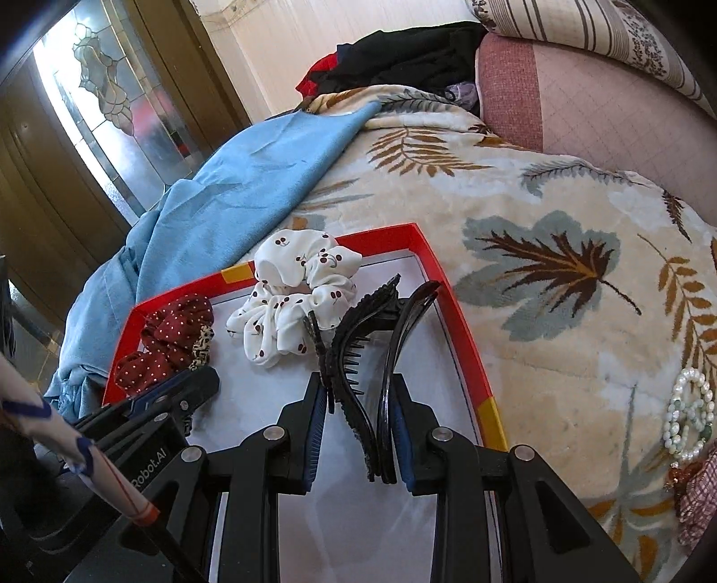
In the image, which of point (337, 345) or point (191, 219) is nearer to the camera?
point (337, 345)

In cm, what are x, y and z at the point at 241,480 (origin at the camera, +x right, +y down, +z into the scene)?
(-2.9, 4.4, 5.7)

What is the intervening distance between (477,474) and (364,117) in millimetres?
442

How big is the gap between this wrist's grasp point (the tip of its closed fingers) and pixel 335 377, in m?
0.019

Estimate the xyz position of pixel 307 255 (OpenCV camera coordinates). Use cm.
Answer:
(-2.7, -3.1, 15.7)

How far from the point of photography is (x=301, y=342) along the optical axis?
0.145 metres

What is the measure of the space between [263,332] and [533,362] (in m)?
0.155

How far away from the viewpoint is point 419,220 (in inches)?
8.76

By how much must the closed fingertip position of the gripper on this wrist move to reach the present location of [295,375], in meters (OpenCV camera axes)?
(-0.035, 0.002, 0.024)

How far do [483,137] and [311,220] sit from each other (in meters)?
0.277

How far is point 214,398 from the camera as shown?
0.505 feet

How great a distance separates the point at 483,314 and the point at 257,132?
20.70 inches

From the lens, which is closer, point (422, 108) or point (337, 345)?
point (337, 345)

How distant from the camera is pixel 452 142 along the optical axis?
29.9 centimetres

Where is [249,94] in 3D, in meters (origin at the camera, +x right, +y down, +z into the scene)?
(-0.400, -0.823, 0.759)

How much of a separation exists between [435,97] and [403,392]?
0.468m

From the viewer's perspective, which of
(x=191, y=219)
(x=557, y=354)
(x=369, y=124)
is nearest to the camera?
(x=557, y=354)

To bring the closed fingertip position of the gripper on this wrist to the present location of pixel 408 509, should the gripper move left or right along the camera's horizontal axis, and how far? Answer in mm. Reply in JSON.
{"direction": "right", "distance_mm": 24}

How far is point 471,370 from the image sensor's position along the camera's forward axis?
119 millimetres

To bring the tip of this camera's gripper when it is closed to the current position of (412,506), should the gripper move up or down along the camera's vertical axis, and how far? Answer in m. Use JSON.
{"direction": "down", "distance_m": 0.054}

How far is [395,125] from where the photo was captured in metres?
0.338

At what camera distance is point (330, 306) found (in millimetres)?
144

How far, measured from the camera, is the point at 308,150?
348mm

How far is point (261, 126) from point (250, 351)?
0.509 metres

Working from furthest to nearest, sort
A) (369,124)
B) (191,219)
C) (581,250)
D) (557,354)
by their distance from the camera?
(369,124), (191,219), (581,250), (557,354)

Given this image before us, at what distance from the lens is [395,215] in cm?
23.4

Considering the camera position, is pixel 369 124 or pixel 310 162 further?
pixel 369 124
